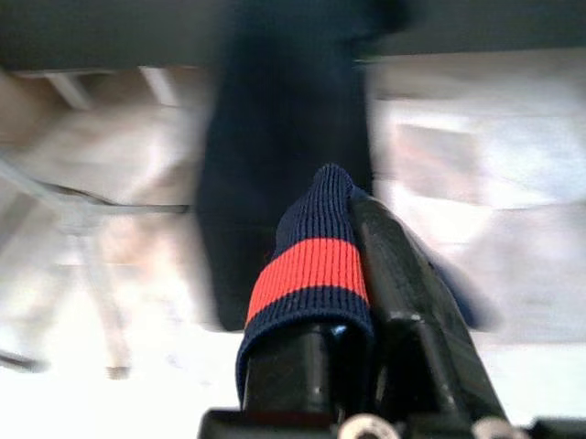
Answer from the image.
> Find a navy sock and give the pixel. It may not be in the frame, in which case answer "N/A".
<310, 265>
